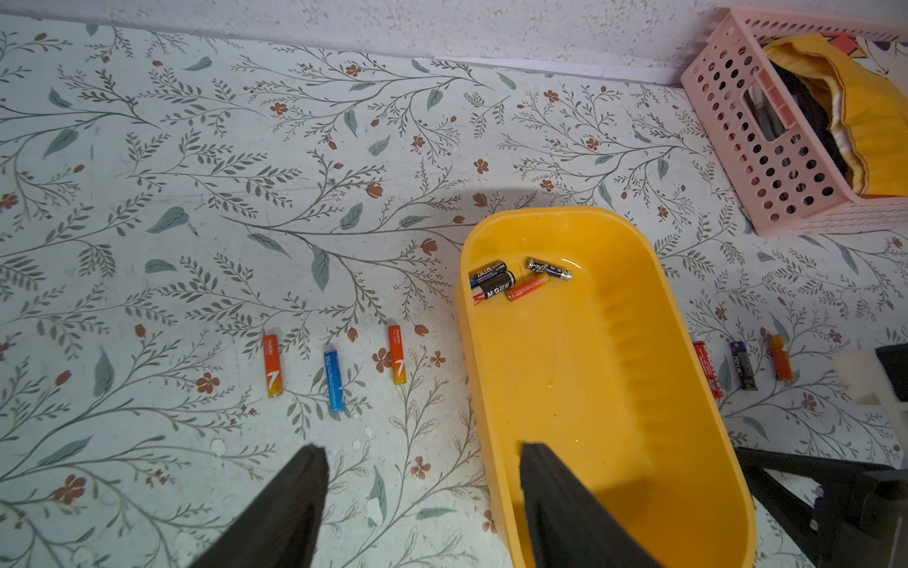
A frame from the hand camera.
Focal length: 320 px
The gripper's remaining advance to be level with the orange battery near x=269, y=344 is 12.9 centimeters.
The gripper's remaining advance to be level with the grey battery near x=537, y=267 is 20.4 centimeters.
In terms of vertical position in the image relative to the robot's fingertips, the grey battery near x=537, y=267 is further up.
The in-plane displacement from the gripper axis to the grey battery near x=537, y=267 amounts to 9.6 centimeters right and 3.3 centimeters down.
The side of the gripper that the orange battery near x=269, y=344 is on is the left.
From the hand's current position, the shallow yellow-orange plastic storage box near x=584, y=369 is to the right.
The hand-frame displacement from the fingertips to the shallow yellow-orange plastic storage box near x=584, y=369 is 13.1 centimeters right, 10.0 centimeters down and 15.0 centimeters forward.
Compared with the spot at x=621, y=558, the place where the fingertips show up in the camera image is higher.
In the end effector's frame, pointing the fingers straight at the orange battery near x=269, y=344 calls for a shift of 12.1 centimeters left and 5.8 centimeters down.
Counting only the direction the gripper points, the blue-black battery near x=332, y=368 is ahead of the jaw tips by 12.3 centimeters.
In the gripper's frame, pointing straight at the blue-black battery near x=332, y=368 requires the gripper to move down.
